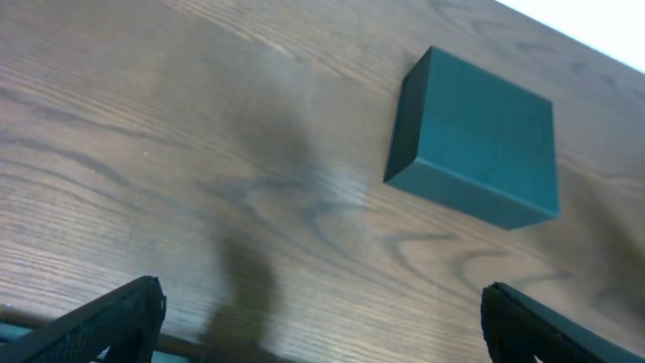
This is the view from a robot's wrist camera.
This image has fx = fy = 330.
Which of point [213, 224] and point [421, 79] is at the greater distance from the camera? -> point [421, 79]
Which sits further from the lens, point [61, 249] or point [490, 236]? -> point [490, 236]
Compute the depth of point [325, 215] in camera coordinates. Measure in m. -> 0.397
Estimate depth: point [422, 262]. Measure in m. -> 0.411
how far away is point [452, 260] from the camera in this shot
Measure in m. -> 0.423
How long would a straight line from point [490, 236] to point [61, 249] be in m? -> 0.502
